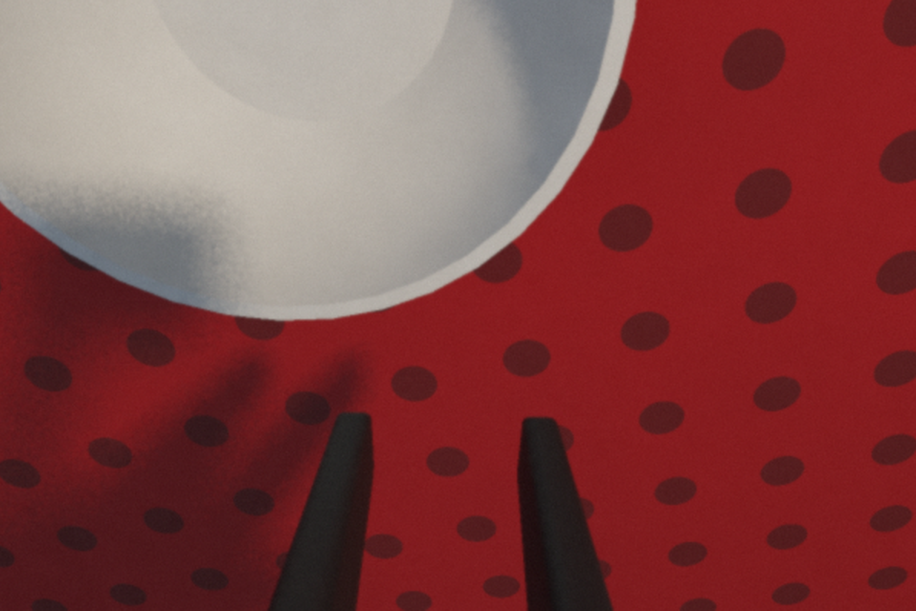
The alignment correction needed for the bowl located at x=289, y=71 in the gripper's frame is 34 millimetres to the left and 34 millimetres up.
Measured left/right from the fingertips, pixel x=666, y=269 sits 54 millimetres to the right.
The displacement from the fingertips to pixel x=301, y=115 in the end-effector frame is 32 millimetres to the left, 24 millimetres up and 68 millimetres forward.
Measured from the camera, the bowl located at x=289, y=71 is 132 millimetres away.
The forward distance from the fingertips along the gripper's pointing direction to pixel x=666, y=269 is 73 millimetres.
